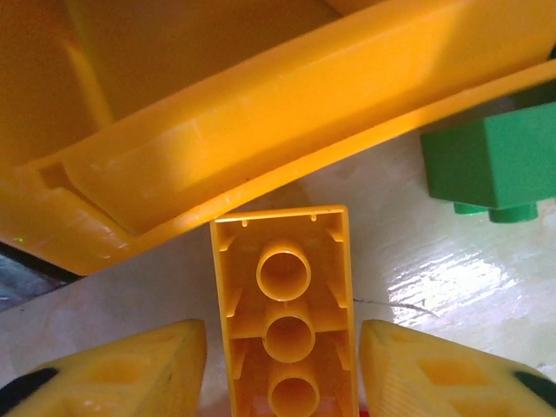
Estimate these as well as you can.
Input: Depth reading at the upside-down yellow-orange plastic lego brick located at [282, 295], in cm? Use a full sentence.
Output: The estimated depth of the upside-down yellow-orange plastic lego brick located at [282, 295] from the camera is 8.2 cm.
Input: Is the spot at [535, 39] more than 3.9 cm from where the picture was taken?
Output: Yes
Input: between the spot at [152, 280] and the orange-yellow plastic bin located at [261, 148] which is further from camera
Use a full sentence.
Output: Between the spot at [152, 280] and the orange-yellow plastic bin located at [261, 148], the greater distance from the camera belongs to the spot at [152, 280].
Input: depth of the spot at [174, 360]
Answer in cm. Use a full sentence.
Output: Looking through the camera, the spot at [174, 360] is about 6.9 cm away.
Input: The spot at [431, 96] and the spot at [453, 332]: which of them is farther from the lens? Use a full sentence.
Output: Between the spot at [431, 96] and the spot at [453, 332], the more distant from the lens is the spot at [453, 332].
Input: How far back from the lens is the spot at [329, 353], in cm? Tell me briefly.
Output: The scene depth at the spot at [329, 353] is 9.2 cm.
